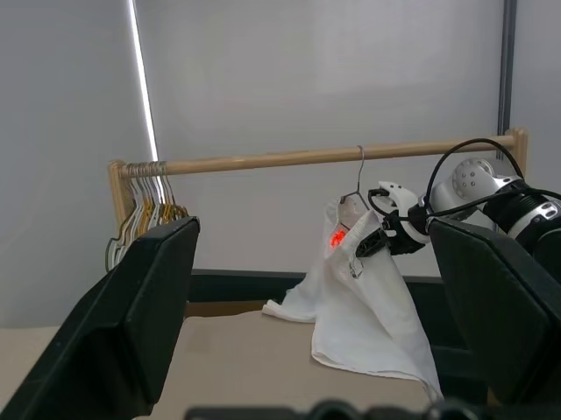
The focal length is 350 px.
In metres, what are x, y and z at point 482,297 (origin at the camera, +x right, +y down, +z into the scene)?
(0.046, 0.020, 0.078)

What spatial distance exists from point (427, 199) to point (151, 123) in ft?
3.505

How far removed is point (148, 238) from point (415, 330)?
1.880ft

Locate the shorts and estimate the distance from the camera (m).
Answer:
(359,303), 0.628 m

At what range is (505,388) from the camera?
7.2cm

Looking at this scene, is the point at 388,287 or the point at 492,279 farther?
the point at 388,287

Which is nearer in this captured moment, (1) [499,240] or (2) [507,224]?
(1) [499,240]

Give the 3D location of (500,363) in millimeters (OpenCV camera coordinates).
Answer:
(47, 33, 73)

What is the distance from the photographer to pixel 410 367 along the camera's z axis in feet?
1.731

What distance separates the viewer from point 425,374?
515mm

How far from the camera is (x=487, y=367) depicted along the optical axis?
3.05 inches

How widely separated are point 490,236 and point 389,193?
1.538ft

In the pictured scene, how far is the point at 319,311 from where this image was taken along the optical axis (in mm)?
678

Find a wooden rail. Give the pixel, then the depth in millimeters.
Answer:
[262,160], 719 millimeters

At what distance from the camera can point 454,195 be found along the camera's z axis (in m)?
0.431

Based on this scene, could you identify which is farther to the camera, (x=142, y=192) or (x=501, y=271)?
(x=142, y=192)

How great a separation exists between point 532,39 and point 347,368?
0.993 m

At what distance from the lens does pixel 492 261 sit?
7.5 cm

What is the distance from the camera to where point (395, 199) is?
20.39 inches

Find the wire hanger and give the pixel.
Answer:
[359,172]
